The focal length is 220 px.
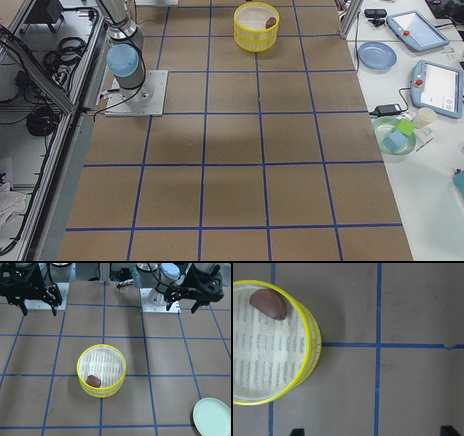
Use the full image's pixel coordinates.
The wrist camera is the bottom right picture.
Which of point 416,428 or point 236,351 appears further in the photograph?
point 416,428

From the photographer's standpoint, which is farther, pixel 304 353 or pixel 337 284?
pixel 337 284

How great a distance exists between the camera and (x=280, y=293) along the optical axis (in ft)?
1.32

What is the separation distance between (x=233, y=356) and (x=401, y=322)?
1.174ft

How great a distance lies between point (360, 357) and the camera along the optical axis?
511 mm

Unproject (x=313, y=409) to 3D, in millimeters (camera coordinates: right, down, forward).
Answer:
(-81, 139, 517)

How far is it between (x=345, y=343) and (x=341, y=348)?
0.047ft

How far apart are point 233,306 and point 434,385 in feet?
1.50

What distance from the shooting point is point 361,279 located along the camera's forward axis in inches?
19.90

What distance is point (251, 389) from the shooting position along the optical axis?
43.3 centimetres

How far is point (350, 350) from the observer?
1.676 ft

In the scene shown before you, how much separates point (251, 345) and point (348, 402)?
0.791 feet

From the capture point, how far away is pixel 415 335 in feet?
1.66

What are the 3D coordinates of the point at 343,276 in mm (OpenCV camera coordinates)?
(-11, -167, 506)

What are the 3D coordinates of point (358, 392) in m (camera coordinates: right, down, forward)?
(0.023, 0.101, 0.514)

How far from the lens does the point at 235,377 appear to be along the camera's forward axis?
0.43 m

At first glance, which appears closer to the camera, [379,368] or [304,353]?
[304,353]

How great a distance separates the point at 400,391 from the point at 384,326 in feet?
0.51

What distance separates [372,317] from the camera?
508mm

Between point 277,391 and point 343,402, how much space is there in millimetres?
154

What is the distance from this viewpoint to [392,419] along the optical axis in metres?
0.51
